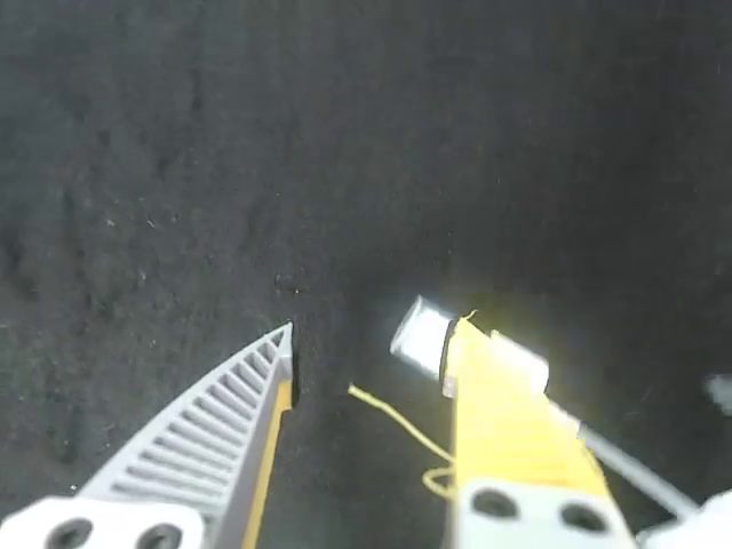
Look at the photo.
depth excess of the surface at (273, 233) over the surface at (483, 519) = 8 cm
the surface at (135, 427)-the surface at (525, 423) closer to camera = The surface at (525, 423)
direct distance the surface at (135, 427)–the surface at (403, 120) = 12 cm
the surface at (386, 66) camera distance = 15 cm
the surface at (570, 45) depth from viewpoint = 15 cm
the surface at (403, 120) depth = 15 cm
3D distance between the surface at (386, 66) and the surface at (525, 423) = 10 cm
